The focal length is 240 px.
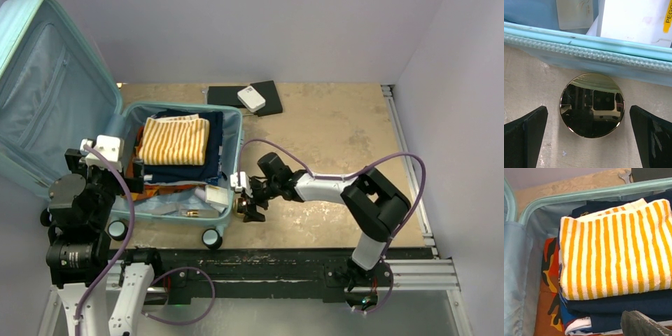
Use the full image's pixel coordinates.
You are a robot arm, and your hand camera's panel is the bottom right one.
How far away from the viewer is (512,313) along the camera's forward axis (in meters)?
0.414

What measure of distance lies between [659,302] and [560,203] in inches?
11.93

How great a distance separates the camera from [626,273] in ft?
1.243

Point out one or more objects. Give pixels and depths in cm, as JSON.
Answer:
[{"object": "orange camouflage garment", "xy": [549, 307], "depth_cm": 48.2}, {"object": "yellow-and-white striped towel", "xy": [623, 247], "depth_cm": 40.9}]

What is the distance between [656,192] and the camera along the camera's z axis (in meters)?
0.526

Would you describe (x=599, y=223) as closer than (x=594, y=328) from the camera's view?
No

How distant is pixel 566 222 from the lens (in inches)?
18.32

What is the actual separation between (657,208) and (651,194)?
10.7cm

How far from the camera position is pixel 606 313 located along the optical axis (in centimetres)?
38.8

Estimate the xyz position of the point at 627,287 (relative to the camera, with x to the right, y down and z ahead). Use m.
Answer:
(0.060, 0.055, 0.377)

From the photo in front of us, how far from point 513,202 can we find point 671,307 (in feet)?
1.261

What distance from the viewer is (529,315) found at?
0.465 m

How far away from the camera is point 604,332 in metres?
0.385

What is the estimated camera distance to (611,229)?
1.439ft

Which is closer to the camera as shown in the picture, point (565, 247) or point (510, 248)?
point (565, 247)

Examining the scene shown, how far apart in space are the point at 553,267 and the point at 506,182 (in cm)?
20.6

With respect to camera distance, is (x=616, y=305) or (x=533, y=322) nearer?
(x=616, y=305)

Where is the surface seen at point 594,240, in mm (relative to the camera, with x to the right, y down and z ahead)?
(9, -19, 434)
